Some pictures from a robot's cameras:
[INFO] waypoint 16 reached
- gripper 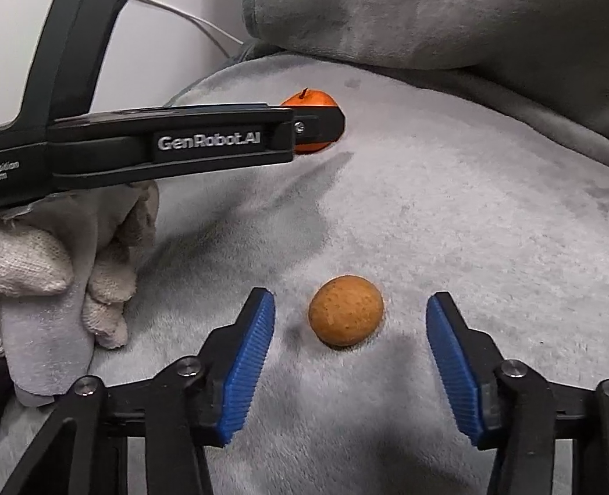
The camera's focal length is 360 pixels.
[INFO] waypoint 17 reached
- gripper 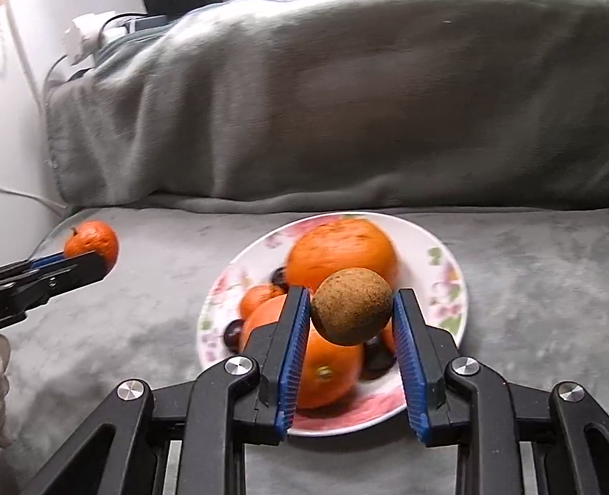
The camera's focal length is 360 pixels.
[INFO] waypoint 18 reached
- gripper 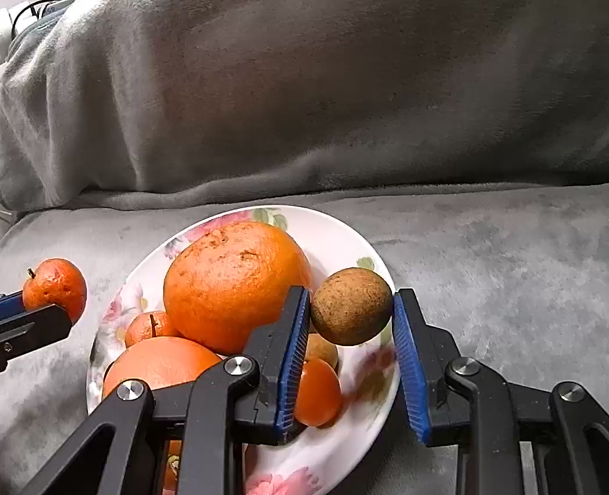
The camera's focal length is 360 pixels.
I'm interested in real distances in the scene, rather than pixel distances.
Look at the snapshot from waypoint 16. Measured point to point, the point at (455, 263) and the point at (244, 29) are 30.9 centimeters apart.
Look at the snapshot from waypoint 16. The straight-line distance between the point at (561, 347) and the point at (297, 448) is 11.1 centimeters.
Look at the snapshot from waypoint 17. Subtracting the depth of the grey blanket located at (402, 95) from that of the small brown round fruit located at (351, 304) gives -14.0 centimeters.
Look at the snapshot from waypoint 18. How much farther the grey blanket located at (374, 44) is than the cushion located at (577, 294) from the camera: 2.7 centimeters.
